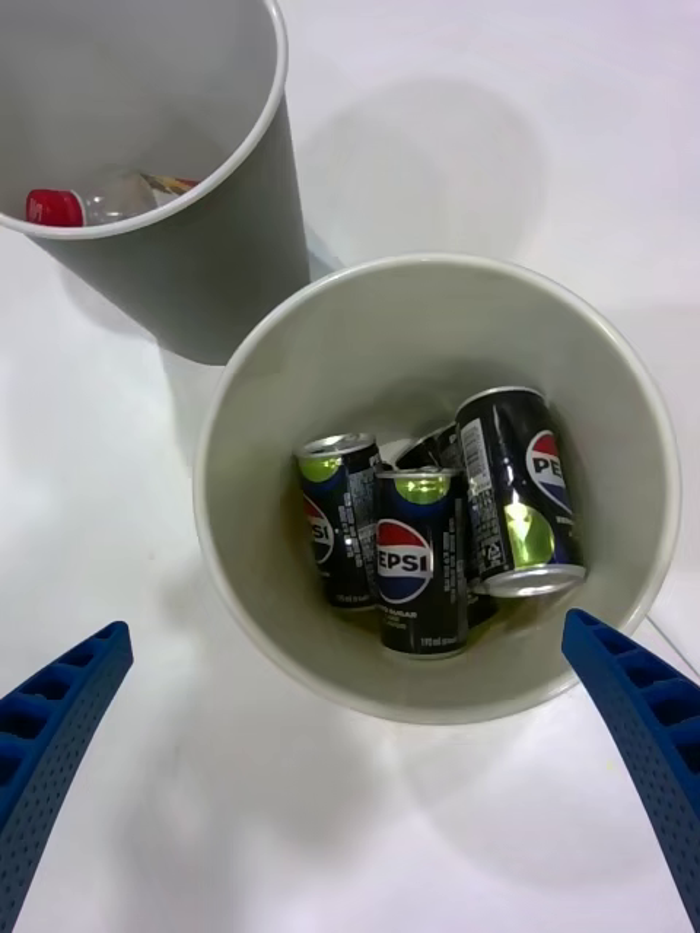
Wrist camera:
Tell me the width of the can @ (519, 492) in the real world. 0.050m.
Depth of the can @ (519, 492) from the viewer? 0.289m.
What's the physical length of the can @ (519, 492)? 0.113m.
